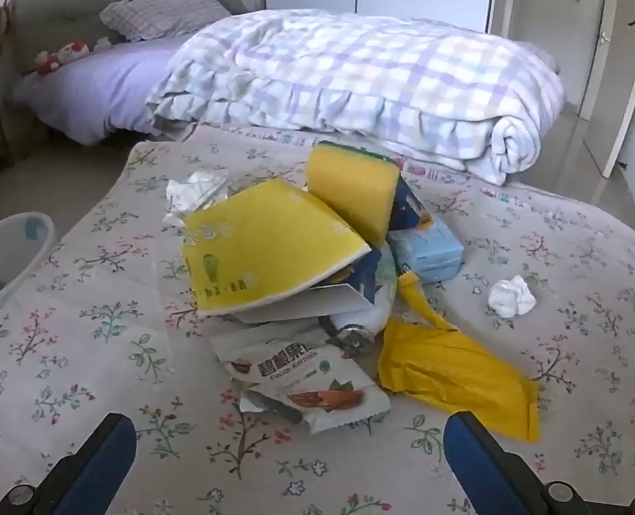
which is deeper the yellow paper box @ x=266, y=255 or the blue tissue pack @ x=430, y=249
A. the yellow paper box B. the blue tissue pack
B
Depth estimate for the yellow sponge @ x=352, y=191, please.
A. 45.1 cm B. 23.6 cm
B
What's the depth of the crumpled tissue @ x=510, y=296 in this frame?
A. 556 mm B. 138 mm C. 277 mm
C
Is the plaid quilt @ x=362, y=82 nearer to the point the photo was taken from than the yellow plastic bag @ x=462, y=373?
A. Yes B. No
B
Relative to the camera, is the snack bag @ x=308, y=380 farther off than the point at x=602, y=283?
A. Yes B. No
B
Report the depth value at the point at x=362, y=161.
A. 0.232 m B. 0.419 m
A
